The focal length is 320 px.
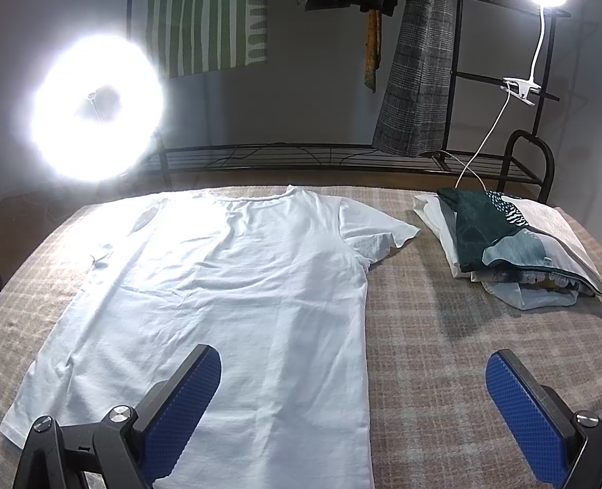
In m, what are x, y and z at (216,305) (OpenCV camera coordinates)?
(-0.092, 0.064, 0.337)

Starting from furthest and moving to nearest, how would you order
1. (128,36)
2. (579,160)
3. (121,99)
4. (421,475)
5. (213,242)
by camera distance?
(579,160), (128,36), (121,99), (213,242), (421,475)

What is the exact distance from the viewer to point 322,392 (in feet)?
0.825

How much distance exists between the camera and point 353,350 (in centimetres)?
28.4

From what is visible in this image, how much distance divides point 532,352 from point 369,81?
77.4cm

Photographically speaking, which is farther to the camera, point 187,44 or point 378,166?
point 378,166

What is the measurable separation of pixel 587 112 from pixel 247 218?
136.2 cm

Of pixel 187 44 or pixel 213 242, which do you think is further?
pixel 187 44

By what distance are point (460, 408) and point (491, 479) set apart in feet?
0.236

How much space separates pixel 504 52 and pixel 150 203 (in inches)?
61.25

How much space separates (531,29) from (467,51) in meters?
0.391

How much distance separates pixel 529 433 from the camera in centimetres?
6.2

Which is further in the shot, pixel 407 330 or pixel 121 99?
pixel 121 99

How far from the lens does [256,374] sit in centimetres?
26.3

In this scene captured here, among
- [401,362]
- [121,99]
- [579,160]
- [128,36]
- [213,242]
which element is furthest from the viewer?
[579,160]

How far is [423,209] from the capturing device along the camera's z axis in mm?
470

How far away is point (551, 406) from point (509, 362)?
2.5 cm

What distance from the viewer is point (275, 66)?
4.323 ft

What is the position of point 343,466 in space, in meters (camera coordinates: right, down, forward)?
(0.025, 0.162, 0.194)

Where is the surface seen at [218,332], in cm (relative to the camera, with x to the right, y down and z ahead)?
(-8.4, 8.5, 30.6)

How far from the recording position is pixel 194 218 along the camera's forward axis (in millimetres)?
521

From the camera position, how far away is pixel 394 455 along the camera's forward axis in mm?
198

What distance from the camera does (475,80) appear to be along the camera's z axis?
2.568 ft
